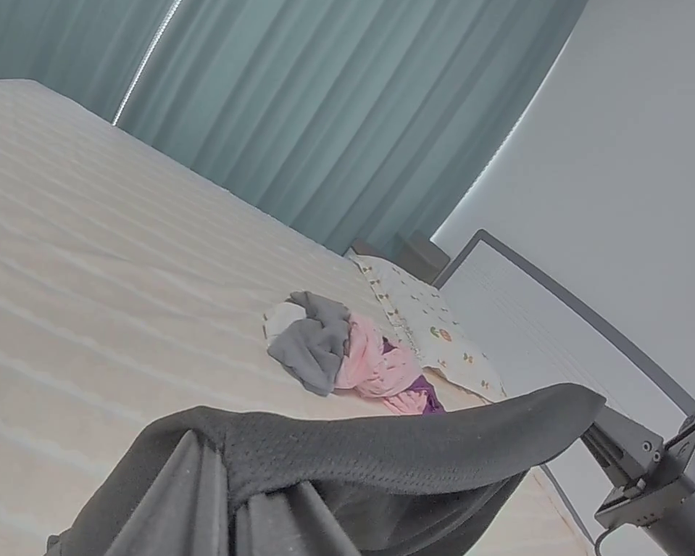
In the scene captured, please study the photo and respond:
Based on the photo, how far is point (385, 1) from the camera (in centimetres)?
145.8

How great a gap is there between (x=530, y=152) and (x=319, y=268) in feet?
4.077

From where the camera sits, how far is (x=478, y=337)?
152.5cm

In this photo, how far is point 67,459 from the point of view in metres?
0.267

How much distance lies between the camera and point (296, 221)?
6.115ft

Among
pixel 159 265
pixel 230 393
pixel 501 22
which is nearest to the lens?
pixel 230 393

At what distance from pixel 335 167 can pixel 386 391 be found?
1274mm

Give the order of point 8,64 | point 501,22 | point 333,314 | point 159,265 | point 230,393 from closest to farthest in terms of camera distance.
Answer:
point 230,393
point 159,265
point 333,314
point 8,64
point 501,22

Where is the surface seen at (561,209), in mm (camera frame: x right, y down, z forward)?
(894, -259, 1512)

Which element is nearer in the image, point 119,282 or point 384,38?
point 119,282

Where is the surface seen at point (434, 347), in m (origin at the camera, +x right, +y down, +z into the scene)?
(0.262, 0.206, 1.153)

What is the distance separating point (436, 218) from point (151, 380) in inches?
74.16

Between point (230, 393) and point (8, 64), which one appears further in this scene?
point (8, 64)

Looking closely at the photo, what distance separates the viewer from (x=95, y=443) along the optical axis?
0.989 feet

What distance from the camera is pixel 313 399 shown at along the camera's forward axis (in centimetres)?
64.1

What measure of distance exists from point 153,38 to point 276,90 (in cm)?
59.6

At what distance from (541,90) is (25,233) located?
7.486 feet

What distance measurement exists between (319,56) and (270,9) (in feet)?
0.986

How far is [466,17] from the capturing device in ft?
5.215

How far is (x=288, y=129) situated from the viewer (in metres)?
1.622

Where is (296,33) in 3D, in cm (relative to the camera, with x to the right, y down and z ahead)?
(-16.6, -104.9, 142.5)

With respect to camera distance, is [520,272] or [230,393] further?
[520,272]

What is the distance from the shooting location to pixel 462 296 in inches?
66.70
